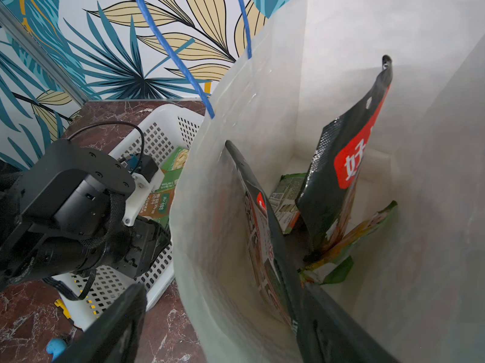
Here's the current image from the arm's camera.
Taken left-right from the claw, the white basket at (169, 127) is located 5.0 in to the left.
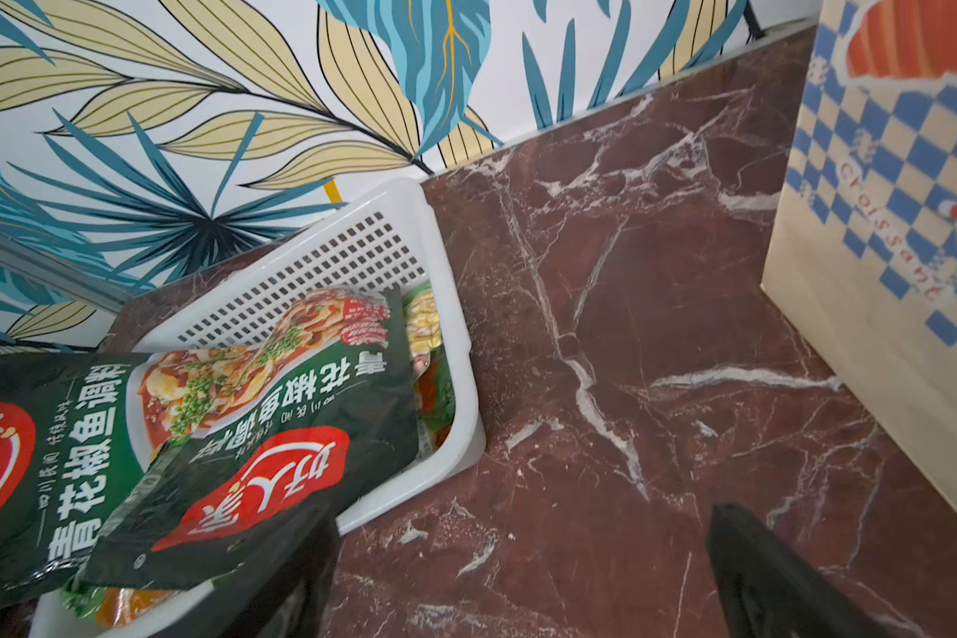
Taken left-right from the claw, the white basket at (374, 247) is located 5.9 in to the left.
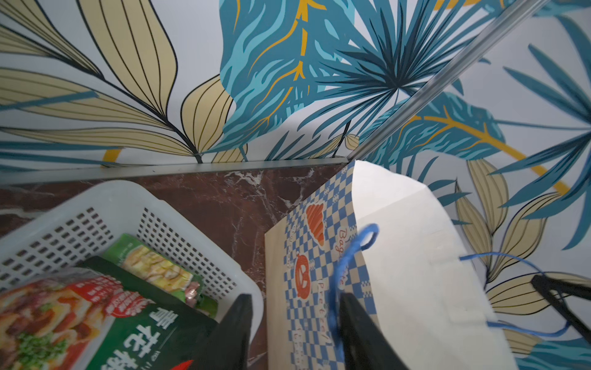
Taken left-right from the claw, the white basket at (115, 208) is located 9.6 in to the left.
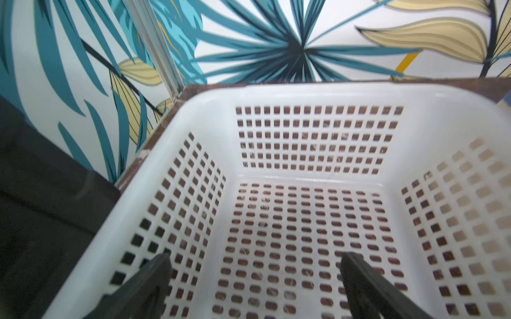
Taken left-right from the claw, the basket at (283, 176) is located 1.5 in to the right.
